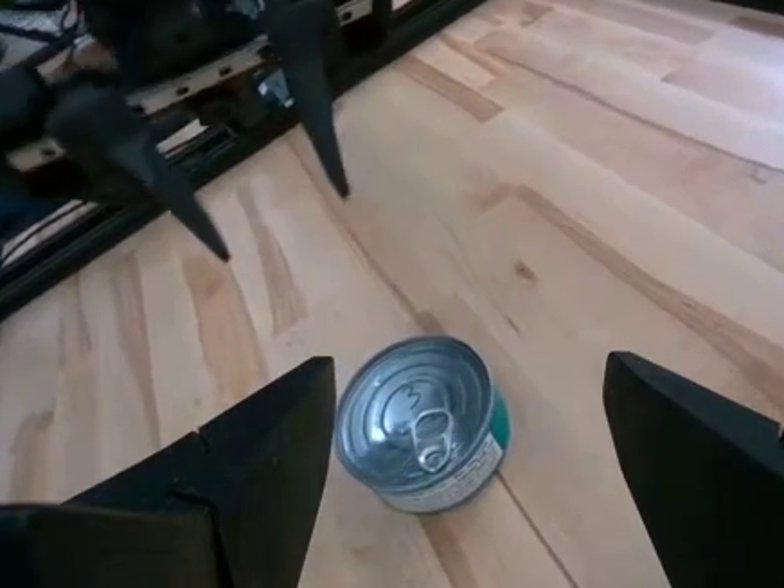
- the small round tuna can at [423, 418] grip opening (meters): 0.08
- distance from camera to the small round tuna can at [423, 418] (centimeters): 29
